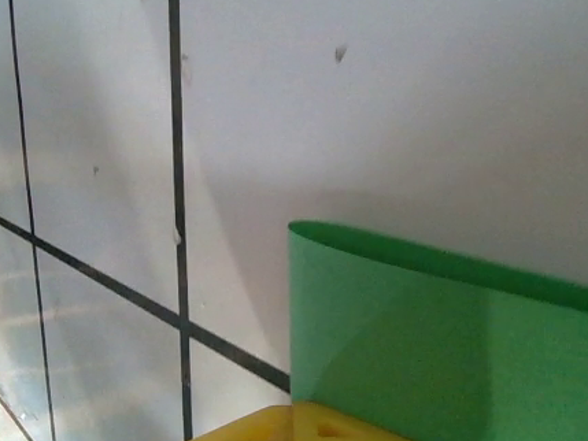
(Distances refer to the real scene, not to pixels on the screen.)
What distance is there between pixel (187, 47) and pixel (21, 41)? Around 98 mm
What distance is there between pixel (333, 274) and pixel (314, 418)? Around 22 mm
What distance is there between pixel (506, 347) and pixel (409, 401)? Around 18 mm
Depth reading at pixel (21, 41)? Around 174 mm
